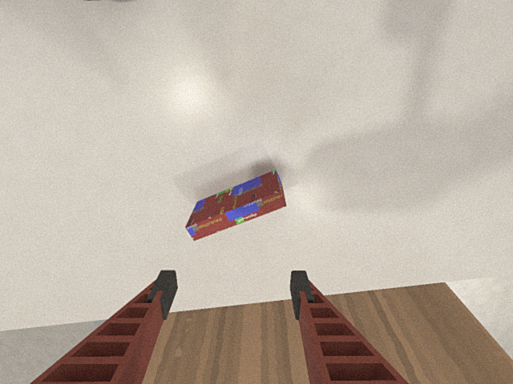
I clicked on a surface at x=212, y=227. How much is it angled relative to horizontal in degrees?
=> 0 deg
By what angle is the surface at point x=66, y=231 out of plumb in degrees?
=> 90 deg
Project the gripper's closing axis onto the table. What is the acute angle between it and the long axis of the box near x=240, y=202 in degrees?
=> 25 deg
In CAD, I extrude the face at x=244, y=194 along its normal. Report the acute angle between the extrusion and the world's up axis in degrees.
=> 90 deg
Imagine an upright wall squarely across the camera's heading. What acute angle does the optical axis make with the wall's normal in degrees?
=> 65 deg
